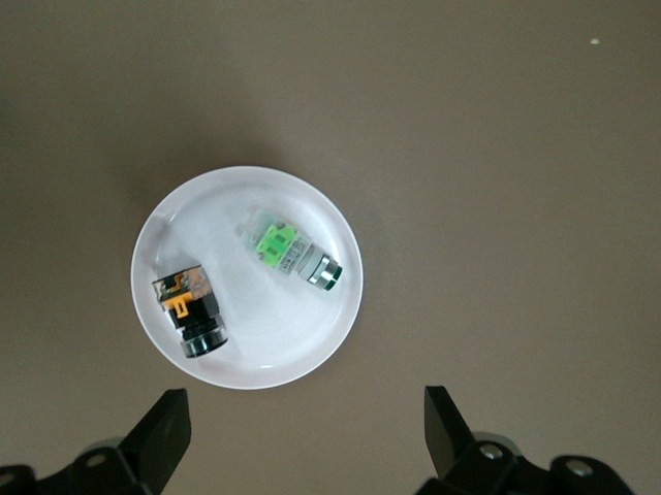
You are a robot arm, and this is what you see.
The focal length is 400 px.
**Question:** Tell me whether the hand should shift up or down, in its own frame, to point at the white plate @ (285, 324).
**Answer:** Down.

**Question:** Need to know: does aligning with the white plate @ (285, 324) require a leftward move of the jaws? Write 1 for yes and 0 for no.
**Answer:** 1

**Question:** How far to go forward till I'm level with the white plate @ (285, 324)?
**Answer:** 0.180 meters.

